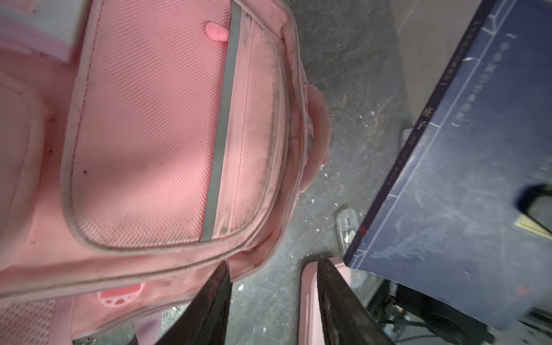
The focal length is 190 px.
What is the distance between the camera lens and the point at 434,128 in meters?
0.125

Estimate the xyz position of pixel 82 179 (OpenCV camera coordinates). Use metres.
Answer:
(-0.120, 0.008, 0.120)

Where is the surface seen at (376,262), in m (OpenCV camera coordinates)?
(0.083, 0.074, 0.158)

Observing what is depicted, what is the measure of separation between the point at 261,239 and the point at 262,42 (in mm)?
196

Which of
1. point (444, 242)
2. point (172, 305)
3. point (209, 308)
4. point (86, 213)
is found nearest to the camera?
point (209, 308)

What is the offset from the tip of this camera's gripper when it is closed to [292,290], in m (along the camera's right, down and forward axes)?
(0.026, 0.126, 0.197)

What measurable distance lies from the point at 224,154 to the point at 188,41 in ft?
0.306

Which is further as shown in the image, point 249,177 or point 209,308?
point 249,177

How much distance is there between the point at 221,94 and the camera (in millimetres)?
176

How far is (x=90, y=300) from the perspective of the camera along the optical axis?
142 mm

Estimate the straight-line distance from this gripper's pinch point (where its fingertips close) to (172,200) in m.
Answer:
0.098

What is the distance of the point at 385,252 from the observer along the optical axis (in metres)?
0.155

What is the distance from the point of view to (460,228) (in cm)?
14.7

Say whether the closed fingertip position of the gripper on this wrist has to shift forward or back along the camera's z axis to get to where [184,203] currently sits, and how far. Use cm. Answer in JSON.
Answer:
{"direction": "forward", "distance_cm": 5.8}

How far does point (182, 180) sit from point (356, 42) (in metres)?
0.441

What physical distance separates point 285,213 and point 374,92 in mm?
385

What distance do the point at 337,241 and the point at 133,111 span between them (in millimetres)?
346

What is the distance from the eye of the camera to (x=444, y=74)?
12.1 centimetres

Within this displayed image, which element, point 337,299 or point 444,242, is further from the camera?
point 444,242

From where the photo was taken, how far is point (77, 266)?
121 millimetres

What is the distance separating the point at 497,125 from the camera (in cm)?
12.3

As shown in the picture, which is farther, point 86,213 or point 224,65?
point 224,65

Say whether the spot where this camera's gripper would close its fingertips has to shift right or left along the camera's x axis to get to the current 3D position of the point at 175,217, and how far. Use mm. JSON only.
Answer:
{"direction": "left", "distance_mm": 77}

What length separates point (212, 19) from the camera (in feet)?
0.584

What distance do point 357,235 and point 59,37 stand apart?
24.0cm

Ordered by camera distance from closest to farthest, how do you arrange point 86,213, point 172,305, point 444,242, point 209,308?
point 209,308
point 86,213
point 444,242
point 172,305

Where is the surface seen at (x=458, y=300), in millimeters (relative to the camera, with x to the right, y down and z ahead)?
(161, 110, 170)
